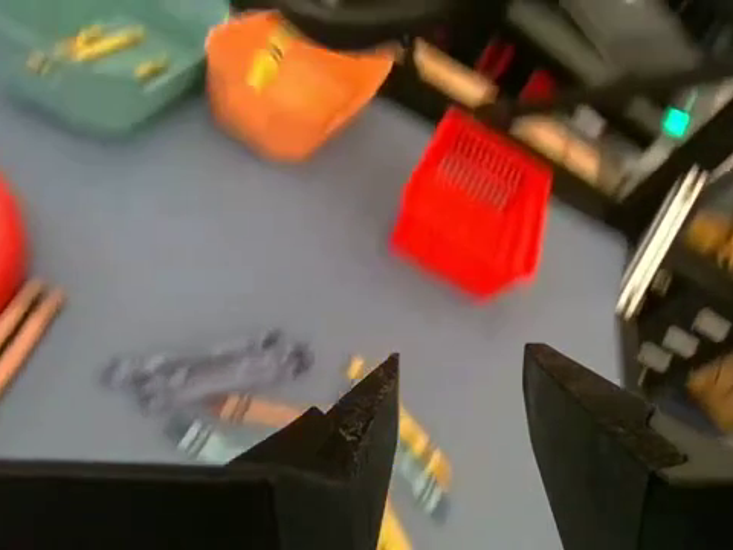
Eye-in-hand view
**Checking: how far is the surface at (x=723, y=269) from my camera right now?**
0.576 m or so.

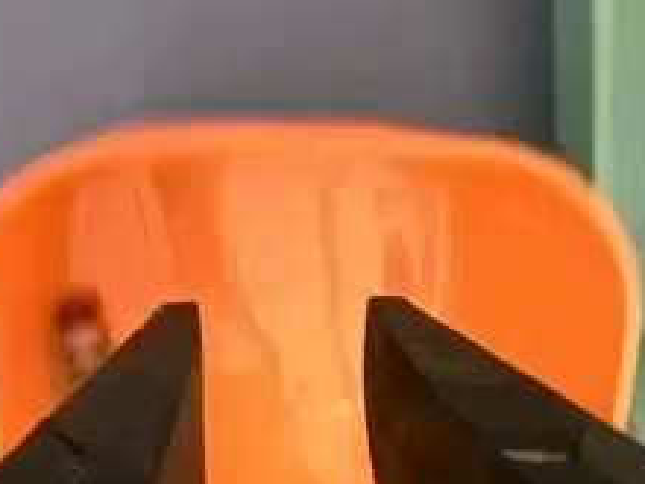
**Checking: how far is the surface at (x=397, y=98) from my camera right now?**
0.191 m or so.

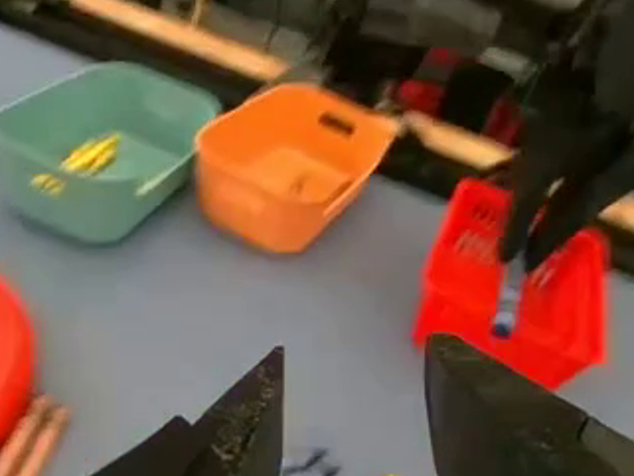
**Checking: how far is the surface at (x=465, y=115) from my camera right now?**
0.914 m or so.

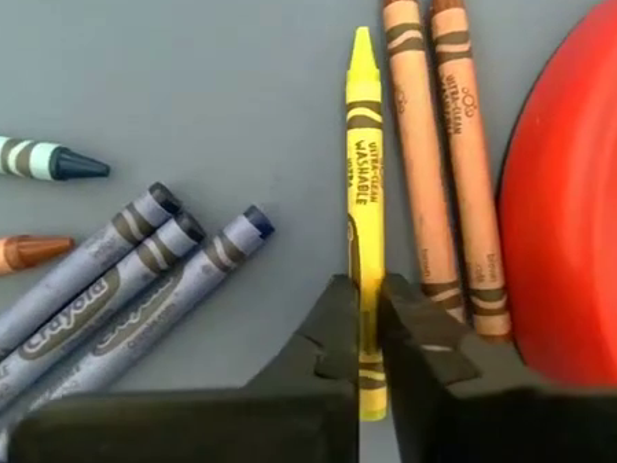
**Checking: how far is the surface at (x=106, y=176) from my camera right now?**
0.106 m or so.

